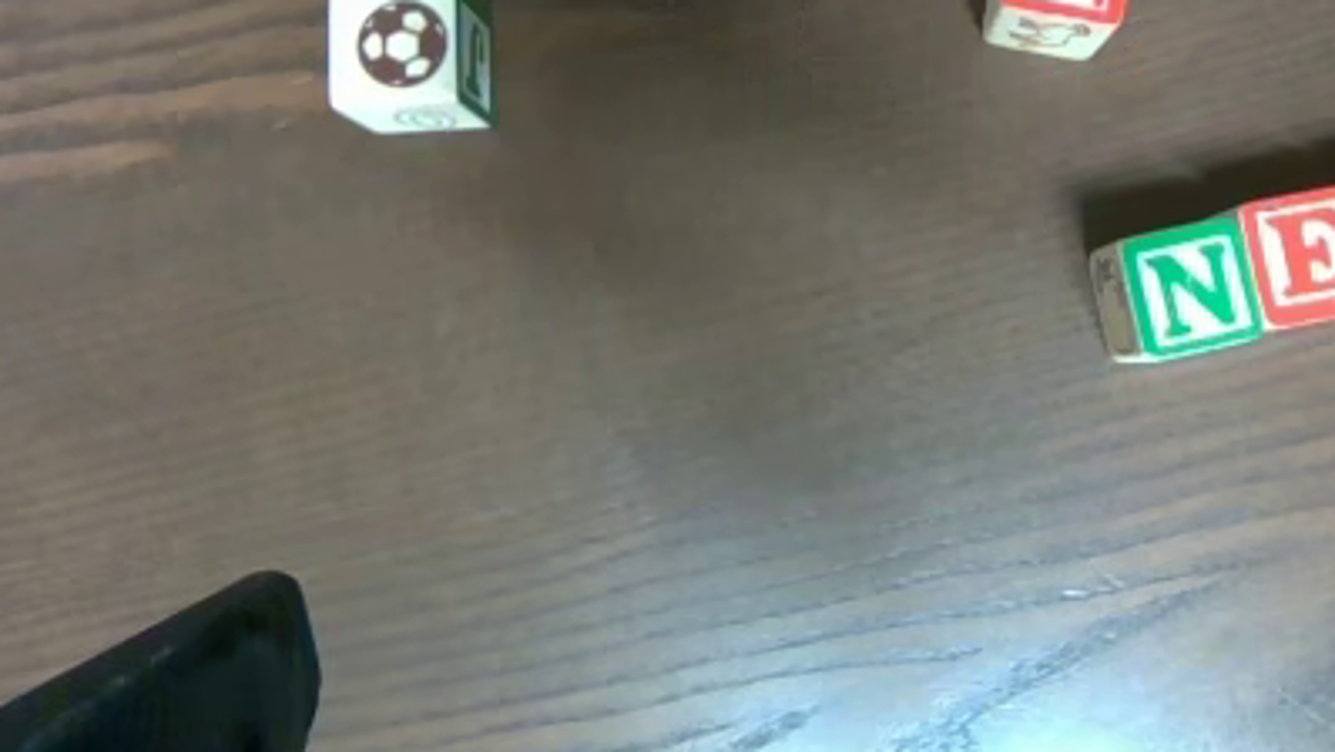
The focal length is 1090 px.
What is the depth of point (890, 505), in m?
0.275
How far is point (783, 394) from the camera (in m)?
0.277
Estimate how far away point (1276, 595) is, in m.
0.274
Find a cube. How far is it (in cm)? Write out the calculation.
Position in the image: (407, 31)
Edges: (328, 61), (492, 54)
Size in pixels = sqrt((492 - 328)^2 + (61 - 54)^2) = 164 px
True size ≈ 3.8 cm
Depth = focal length * true size / size in pixels = 1090 * 3.8 / 164 = 25.3 cm
